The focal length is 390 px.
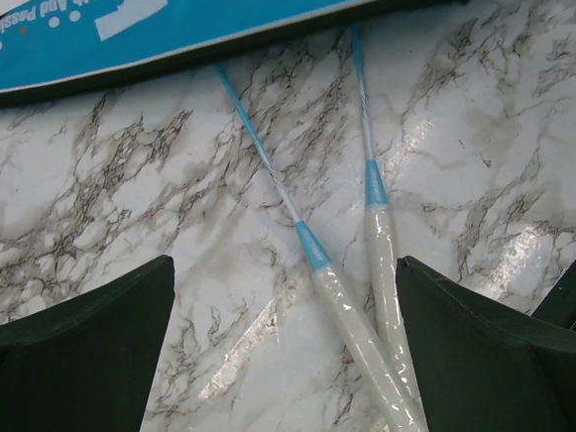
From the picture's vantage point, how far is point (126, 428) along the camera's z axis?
109 millimetres

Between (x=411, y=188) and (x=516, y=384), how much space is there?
30.9cm

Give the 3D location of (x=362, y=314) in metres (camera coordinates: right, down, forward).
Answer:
(0.059, 0.079, 0.308)

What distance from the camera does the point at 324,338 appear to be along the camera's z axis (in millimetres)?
349

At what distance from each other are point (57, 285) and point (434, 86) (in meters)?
0.431

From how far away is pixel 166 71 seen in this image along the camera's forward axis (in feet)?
1.238

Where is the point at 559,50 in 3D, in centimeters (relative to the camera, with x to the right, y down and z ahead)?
(26.3, -16.1, 36.1)

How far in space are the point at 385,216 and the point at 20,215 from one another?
0.386m

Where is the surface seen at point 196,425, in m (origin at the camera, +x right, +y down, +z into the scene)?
(-0.083, 0.190, 0.354)

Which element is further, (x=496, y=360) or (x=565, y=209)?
(x=565, y=209)

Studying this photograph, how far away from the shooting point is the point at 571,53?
0.359m

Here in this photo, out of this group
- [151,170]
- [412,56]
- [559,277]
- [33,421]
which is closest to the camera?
[33,421]

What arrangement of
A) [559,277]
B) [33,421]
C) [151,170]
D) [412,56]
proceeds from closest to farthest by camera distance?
[33,421], [559,277], [412,56], [151,170]

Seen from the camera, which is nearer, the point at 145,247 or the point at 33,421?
the point at 33,421

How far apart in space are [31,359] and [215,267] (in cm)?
30.9

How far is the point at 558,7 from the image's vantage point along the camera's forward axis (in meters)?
0.369

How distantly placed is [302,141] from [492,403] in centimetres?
33.2

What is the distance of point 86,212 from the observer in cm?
41.5

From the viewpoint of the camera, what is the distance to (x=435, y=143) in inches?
14.37

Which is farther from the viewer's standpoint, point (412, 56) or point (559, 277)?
point (412, 56)

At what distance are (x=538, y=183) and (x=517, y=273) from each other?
85 mm

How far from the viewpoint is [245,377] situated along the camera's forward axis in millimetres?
355

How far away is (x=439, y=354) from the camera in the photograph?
0.343 feet
